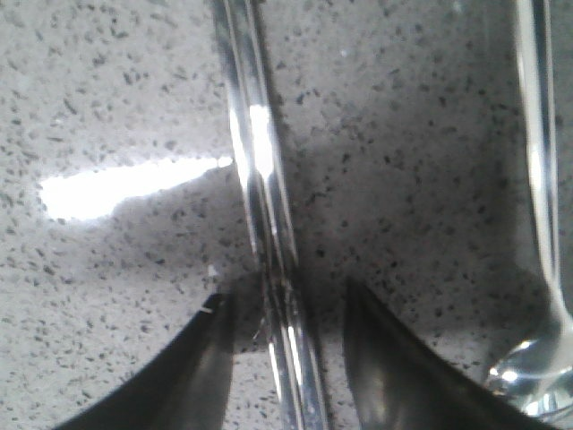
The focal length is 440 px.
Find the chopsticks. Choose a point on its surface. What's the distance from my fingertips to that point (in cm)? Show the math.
Where the fingertips would meet: at (295, 325), depth ≈ 11.7 cm
Chopsticks: at (269, 225), depth ≈ 11.7 cm
Ahead = object depth − fingertip depth = 11.7 − 11.7 = 0.0 cm
Right of the fingertips ≈ -0.7 cm
Down from the fingertips ≈ -2.6 cm
Total distance = √(ahead² + right² + down²) = √(0.0² + (-0.7)² + (-2.6)²) = 2.7 cm
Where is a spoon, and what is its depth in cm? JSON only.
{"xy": [542, 225], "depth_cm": 11.7}
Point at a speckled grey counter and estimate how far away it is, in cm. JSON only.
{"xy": [117, 99], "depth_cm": 10.7}
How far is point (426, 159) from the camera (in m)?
0.111
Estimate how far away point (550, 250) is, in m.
0.119
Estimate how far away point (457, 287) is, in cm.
12.3
